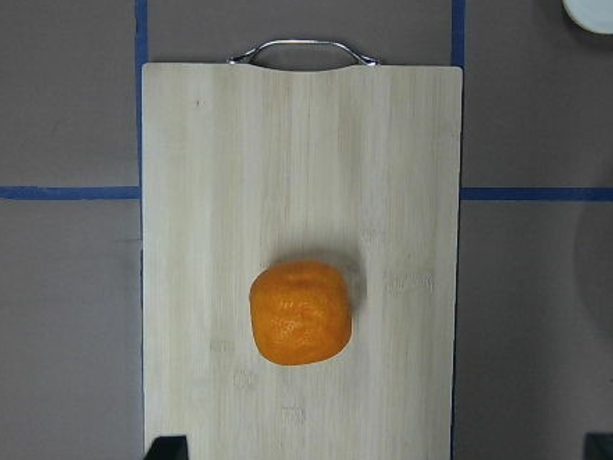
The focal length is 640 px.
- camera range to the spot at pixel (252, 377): 50.7 centimeters
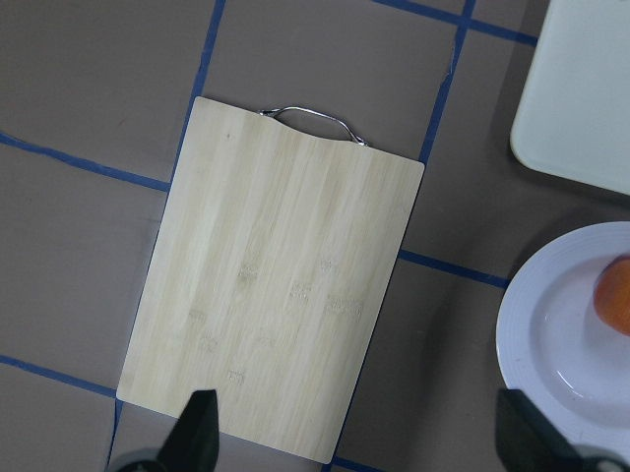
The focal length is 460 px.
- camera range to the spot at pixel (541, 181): 45.9 centimeters
